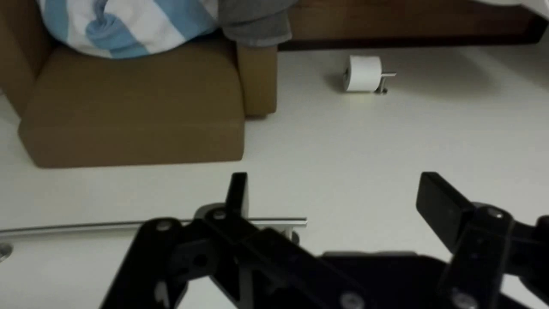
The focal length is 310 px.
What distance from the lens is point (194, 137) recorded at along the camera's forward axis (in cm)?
81.3

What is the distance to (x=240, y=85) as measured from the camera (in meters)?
0.904

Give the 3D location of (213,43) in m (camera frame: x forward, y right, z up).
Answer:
(0.996, -0.199, 0.355)

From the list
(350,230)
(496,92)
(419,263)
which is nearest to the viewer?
(419,263)

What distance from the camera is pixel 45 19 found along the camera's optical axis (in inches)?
35.54

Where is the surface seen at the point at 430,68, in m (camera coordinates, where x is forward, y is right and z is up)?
(1.328, 0.648, 0.366)

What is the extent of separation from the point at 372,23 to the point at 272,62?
0.873 m

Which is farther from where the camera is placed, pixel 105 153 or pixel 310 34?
pixel 310 34

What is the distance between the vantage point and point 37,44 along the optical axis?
0.891 meters

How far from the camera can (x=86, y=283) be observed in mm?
614

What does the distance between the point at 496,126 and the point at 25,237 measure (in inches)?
51.45

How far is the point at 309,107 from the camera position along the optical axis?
3.599 feet

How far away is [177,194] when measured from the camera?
0.798m

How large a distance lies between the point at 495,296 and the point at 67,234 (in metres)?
0.803

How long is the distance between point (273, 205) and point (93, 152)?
49.5cm

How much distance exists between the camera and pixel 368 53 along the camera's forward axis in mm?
1447

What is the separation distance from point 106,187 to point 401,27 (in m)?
1.439

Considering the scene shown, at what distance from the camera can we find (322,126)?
1012mm

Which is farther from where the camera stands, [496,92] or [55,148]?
[496,92]

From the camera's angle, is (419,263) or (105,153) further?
(105,153)

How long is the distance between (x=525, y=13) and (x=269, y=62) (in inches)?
56.04

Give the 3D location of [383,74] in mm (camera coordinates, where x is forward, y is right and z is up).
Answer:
(1110, 377, 285)

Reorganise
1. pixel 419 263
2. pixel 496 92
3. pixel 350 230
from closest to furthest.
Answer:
pixel 419 263
pixel 350 230
pixel 496 92
